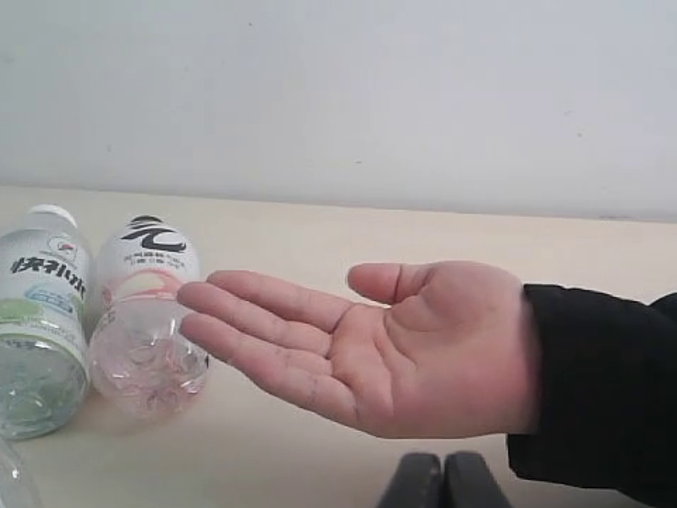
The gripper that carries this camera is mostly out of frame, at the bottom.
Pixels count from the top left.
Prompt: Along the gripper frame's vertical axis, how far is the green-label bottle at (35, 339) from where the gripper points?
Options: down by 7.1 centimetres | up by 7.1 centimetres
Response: down by 7.1 centimetres

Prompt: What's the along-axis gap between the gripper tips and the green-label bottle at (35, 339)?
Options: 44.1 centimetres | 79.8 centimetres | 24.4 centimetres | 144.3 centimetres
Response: 24.4 centimetres

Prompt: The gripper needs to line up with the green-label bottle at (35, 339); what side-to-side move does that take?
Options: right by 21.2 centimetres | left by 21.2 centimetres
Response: left by 21.2 centimetres

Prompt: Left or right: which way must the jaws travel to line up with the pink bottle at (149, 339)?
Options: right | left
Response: left

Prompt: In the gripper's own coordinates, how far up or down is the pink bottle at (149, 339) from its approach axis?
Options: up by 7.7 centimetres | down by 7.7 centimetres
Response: down by 7.7 centimetres

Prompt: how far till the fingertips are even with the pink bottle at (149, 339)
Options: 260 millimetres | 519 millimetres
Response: 260 millimetres

